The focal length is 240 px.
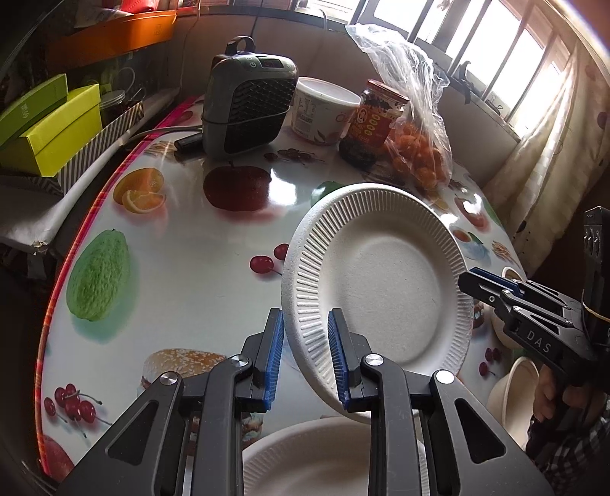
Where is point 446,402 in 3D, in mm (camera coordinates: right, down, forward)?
(43, 44, 51)

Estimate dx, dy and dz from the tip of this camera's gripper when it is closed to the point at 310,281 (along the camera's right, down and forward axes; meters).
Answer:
(0.004, -0.020, 0.003)

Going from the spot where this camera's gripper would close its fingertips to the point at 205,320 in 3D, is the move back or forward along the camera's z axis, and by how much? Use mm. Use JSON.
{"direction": "forward", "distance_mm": 33}

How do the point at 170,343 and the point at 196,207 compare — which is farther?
the point at 196,207

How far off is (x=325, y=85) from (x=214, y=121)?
21.8cm

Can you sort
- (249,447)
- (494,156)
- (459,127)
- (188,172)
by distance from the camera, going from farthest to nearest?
(494,156)
(459,127)
(188,172)
(249,447)

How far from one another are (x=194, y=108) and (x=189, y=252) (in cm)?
31.6

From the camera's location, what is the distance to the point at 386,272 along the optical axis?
0.527 ft

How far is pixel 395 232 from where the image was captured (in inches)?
6.89

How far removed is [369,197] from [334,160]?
0.195m

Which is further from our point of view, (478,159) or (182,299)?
(478,159)

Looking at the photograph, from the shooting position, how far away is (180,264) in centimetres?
18.2

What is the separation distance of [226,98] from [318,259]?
7.35 inches

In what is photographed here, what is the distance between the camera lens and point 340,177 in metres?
0.309

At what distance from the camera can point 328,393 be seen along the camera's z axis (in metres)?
0.104

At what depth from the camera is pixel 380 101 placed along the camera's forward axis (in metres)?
0.252

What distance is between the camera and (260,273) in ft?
0.651

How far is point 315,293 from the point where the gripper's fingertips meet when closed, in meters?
0.015

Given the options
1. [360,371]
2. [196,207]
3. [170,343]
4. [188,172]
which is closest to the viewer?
[360,371]

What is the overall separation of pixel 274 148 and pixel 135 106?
0.272 meters

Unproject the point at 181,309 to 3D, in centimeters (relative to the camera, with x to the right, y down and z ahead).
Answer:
(-9.5, 4.1, 16.2)

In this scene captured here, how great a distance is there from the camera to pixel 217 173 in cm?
25.1

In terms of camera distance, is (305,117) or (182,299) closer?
(182,299)

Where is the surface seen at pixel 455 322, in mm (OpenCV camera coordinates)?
(123, 54, 157)

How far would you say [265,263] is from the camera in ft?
0.672

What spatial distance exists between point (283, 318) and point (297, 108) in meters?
0.328

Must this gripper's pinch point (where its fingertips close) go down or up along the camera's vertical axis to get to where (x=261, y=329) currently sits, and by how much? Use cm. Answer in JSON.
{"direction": "down", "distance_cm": 2.1}
